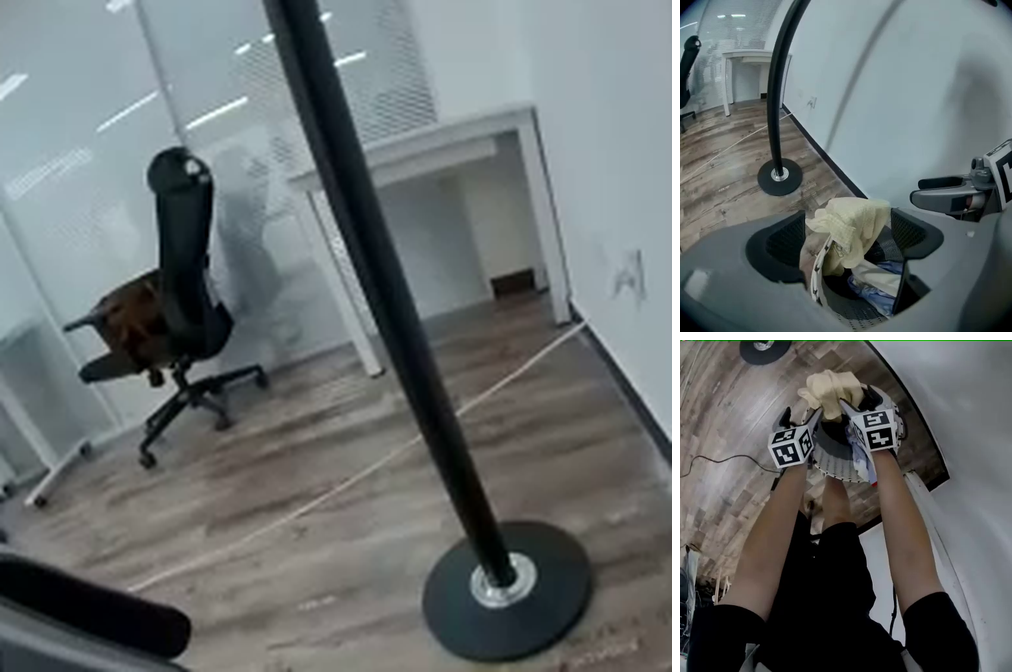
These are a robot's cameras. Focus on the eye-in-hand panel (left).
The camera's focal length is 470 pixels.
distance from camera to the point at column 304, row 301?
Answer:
2.41 meters
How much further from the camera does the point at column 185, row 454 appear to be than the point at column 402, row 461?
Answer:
0.78 meters
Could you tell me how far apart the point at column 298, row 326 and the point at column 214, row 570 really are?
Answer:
1.47 meters
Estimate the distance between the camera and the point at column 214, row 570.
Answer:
1.14 meters
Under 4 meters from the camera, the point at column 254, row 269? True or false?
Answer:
true
